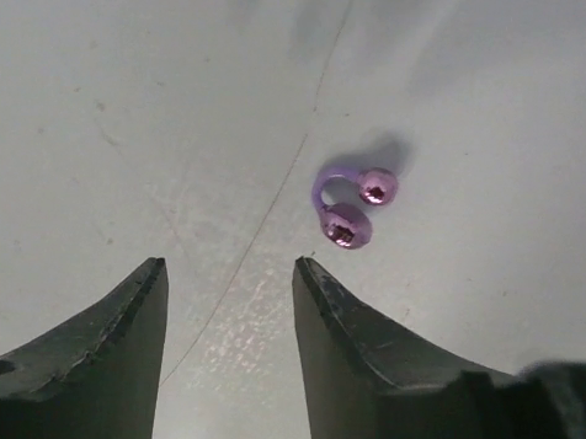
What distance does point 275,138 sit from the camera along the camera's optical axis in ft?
0.584

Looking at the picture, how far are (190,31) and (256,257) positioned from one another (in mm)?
91

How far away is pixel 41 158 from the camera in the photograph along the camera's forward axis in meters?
0.200

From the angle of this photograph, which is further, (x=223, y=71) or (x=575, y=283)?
(x=575, y=283)

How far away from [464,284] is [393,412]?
145 millimetres

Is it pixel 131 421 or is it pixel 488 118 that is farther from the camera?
pixel 488 118

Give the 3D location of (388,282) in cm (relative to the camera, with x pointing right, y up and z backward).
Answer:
(3.5, -2.4, -20.8)

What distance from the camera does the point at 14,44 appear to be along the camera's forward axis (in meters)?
0.172

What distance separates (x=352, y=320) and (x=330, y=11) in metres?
0.093

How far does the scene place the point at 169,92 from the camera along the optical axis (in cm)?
17.4

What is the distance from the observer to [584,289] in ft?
0.636

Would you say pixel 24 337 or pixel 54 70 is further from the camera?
pixel 24 337

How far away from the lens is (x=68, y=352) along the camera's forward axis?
7.7cm

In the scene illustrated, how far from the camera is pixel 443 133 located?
16.7 centimetres

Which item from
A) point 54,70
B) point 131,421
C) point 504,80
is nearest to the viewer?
point 131,421

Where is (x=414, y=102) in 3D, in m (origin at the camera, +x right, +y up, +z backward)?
(0.036, 0.035, -0.163)

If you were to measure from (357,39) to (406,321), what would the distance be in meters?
0.115

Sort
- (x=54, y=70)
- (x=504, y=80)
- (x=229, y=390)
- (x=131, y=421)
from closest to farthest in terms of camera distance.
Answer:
(x=131, y=421) → (x=504, y=80) → (x=54, y=70) → (x=229, y=390)

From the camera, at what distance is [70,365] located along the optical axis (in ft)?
0.233

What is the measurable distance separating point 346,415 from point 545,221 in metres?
0.119

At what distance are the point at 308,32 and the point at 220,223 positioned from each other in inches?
3.20

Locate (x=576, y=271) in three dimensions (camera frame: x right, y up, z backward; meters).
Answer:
(0.095, -0.017, -0.190)

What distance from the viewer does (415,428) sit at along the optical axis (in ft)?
0.192
